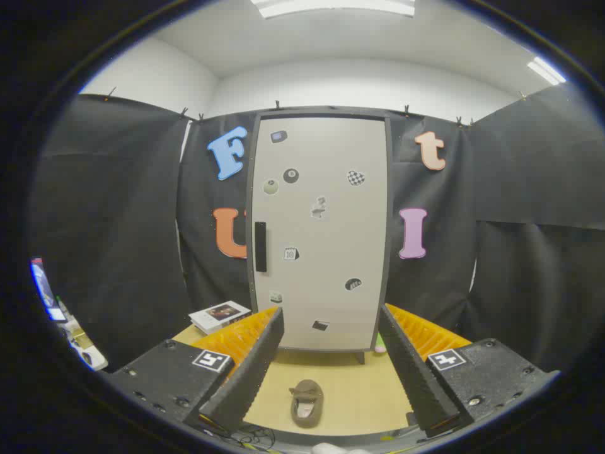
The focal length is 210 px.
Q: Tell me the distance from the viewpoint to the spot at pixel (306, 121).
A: 512 millimeters
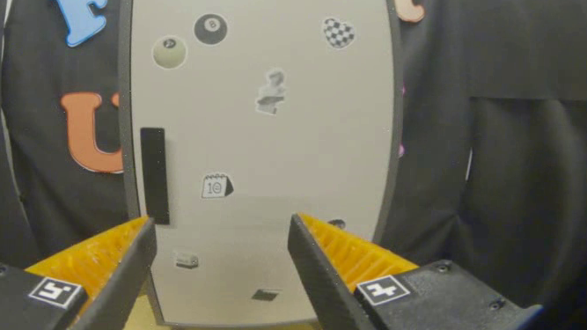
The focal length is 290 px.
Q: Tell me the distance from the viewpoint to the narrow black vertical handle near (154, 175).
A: 333 millimeters
